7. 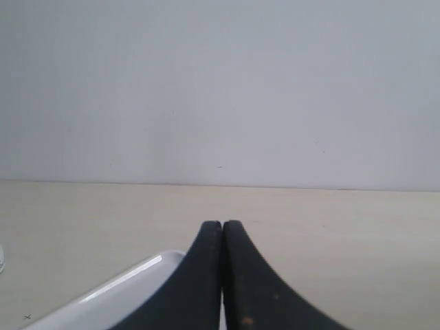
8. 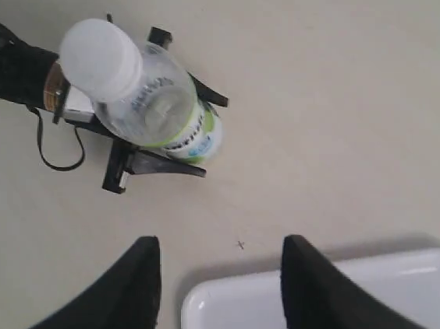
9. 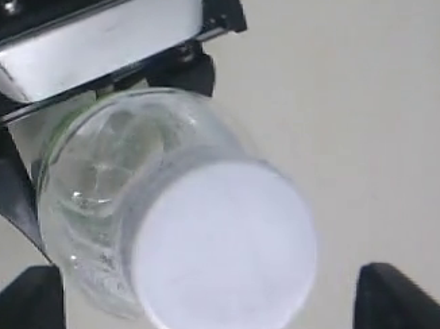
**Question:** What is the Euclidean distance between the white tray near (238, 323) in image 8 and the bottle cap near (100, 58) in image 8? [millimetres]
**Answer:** Roughly 273 mm in a straight line.

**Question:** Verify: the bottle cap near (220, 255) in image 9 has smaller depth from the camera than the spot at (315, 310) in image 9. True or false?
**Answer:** True

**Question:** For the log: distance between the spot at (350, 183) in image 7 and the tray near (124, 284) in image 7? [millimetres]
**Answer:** The distance is about 472 mm.

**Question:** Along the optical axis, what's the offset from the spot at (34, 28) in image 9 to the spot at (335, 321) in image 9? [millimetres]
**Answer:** It's 203 mm deeper.

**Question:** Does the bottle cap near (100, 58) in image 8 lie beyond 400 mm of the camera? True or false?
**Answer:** False

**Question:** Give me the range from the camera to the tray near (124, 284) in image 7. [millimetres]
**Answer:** Close to 439 mm.

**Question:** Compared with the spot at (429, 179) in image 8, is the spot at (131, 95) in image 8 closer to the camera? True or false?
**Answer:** True

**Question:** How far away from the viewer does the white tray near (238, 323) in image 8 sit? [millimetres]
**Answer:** I'd say 363 mm.

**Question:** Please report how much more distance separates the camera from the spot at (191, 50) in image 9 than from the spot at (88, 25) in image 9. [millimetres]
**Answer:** Around 87 mm deeper.

